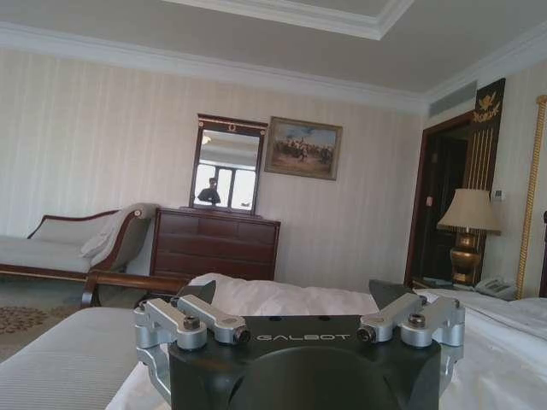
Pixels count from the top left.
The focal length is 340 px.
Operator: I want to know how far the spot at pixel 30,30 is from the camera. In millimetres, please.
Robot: approximately 3267 millimetres
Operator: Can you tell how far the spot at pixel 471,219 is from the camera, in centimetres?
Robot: approximately 243 centimetres
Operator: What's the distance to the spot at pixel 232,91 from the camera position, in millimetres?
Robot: approximately 3618 millimetres
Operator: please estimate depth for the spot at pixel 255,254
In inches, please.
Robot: approximately 125 inches
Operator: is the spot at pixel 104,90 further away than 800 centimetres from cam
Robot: no
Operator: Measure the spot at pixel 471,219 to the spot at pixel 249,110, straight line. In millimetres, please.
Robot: approximately 2373 millimetres
